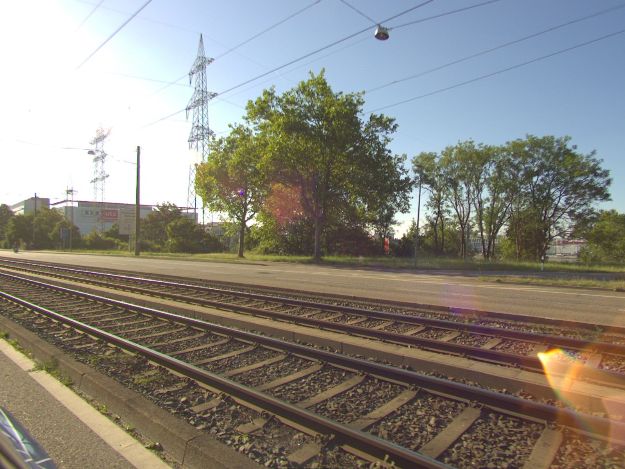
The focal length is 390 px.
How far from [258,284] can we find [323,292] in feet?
10.8

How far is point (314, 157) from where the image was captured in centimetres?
2847

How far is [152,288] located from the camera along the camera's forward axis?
13.8 metres

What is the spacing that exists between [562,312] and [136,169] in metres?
43.9

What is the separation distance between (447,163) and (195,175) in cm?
2767

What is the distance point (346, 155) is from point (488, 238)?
32351 millimetres

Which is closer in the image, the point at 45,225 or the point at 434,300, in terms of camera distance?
the point at 434,300

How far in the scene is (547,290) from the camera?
13.7 meters

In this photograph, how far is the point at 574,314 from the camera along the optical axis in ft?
26.5

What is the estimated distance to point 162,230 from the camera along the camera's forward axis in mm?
66122

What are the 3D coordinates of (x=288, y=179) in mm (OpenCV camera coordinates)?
(-2056, -4500, 32907)

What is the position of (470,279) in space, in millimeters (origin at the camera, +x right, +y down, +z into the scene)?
(7175, 1988, 17561)

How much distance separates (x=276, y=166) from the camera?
2706 cm

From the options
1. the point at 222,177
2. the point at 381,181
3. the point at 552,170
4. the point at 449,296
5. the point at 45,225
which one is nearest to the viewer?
the point at 449,296

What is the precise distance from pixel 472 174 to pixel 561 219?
12679 mm

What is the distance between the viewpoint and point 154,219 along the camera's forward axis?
66809 mm

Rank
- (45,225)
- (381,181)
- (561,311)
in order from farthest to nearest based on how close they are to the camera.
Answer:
(45,225), (381,181), (561,311)

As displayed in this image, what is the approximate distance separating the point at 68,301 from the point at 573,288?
16862 millimetres

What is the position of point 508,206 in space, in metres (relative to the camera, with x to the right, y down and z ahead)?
(25.36, -3.51, 49.91)

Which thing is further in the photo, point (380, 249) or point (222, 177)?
point (380, 249)

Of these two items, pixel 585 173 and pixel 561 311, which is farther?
pixel 585 173

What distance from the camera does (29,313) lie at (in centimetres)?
875

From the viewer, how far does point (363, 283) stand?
48.7 feet
